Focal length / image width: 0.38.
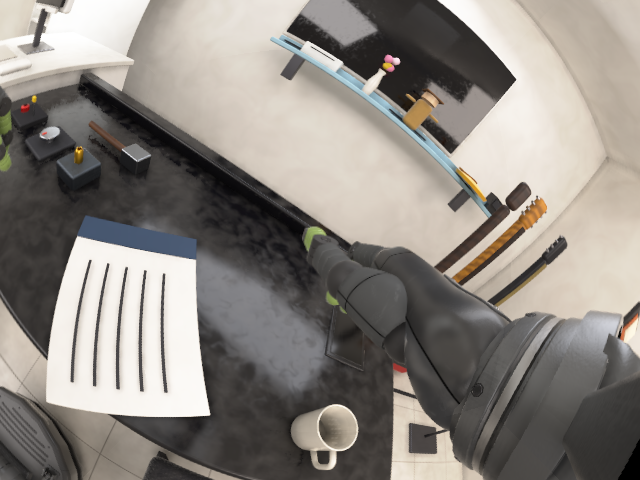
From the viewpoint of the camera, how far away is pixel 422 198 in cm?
206.0

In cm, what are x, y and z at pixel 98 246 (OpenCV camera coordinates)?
(-43.8, 1.3, 34.3)

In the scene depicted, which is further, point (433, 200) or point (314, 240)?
point (433, 200)

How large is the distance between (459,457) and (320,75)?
6.879 feet

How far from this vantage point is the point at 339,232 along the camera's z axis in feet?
7.85

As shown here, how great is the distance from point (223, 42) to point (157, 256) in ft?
6.97

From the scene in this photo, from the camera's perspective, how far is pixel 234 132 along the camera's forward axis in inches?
78.25

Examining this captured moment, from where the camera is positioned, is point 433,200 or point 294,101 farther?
point 433,200

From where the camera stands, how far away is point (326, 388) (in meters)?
0.47

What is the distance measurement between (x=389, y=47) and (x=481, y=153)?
3.861 ft

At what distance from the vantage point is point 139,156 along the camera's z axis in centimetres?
50.4

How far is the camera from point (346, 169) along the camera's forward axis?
80.33 inches

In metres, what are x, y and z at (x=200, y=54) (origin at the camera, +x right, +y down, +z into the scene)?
(-1.088, -1.689, 1.586)

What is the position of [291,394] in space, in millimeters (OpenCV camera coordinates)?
(-56, 305, 414)

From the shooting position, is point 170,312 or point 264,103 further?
point 264,103

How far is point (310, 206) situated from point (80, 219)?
2009mm

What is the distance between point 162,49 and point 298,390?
2.90 meters

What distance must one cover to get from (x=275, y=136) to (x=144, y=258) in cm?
182.1

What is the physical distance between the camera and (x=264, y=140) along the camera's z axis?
2.00 meters

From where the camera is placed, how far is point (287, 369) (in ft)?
1.48

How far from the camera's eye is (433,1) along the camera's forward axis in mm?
1038

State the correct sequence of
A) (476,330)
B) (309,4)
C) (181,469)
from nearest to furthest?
(476,330), (181,469), (309,4)

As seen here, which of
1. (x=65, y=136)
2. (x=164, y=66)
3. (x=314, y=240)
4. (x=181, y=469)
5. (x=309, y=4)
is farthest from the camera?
(x=164, y=66)
